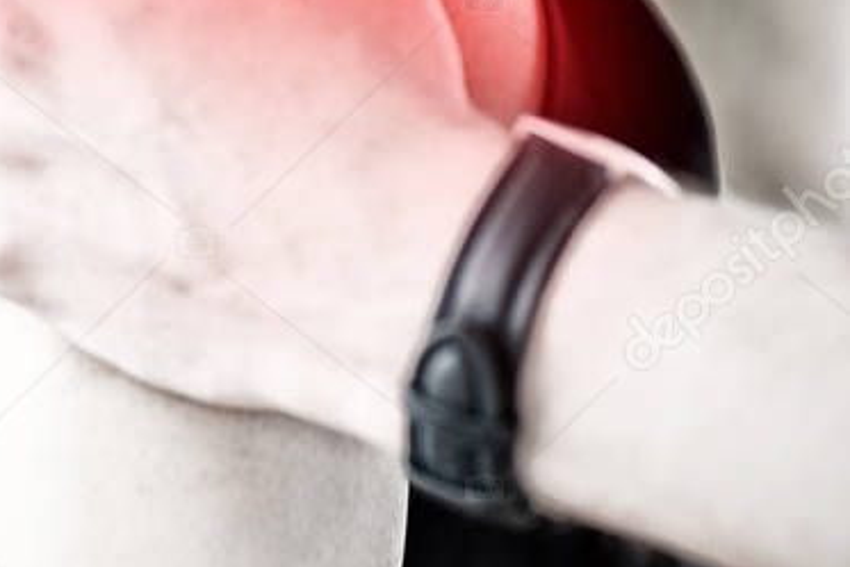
Prompt: what depth is the black wristwatch at pixel [502, 315] at
[cm]
Response: 54.5 centimetres

